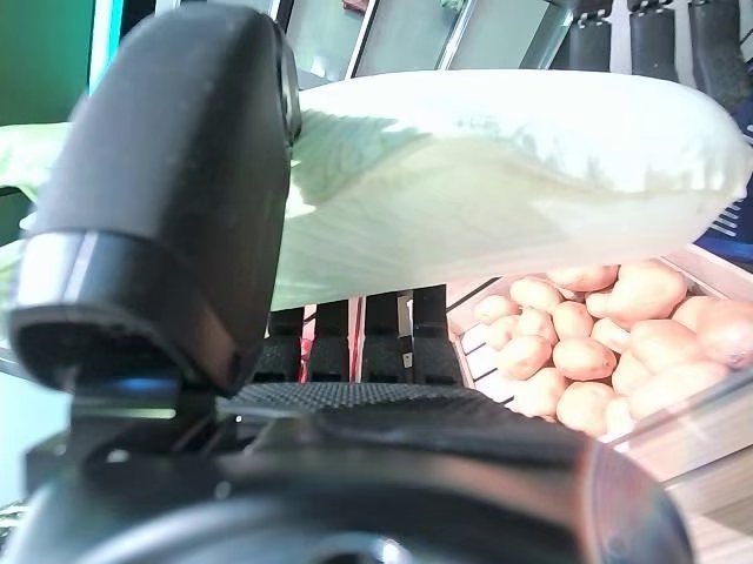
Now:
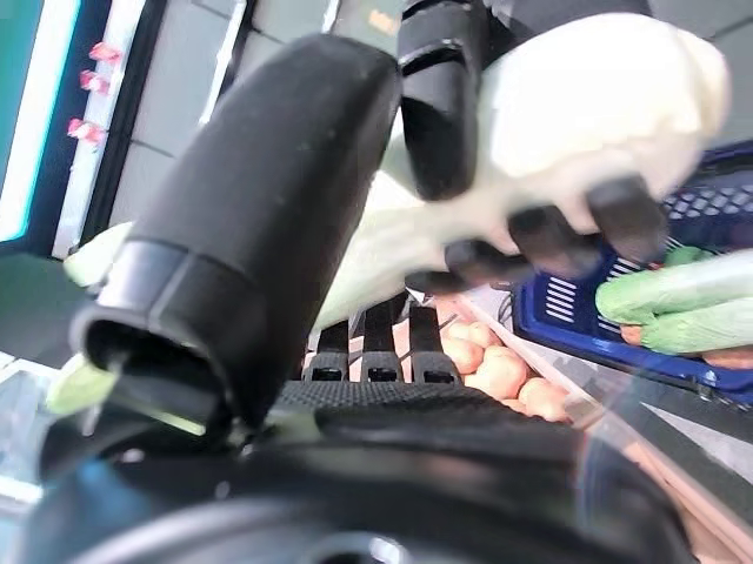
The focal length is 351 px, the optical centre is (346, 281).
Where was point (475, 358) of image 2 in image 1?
[605, 280]
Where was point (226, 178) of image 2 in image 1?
moved
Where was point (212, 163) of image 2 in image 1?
moved
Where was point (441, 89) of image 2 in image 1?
out of view
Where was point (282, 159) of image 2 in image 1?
moved
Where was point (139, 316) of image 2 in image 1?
moved
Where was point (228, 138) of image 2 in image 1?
moved
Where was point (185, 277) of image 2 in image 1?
moved
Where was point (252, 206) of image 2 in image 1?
moved
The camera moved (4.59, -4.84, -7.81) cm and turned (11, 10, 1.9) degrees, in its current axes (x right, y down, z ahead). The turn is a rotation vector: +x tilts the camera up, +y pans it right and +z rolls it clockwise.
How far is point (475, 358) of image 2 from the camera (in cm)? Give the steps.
Same point in image 1: (605, 280)
Lens distortion: small
With the camera's turn undone = (605, 280) rotated by (-11, -10, -1.9) degrees = (524, 338)
Parallax in x = 524 - 475 = 49 px
Pixels from centre = 524 - 346 = 178 px
Depth = (focal length * move right - pixels from centre * move ahead) / parallax = (351 * 4.59 - 178 * (-7.81)) / 49 = (1611.09 - (-1390.18)) / 49 = 3001.27 / 49 = 61.3 cm
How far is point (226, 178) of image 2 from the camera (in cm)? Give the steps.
Same point in image 1: it moved, so can't triangulate
Estimated depth: about 5.9 cm
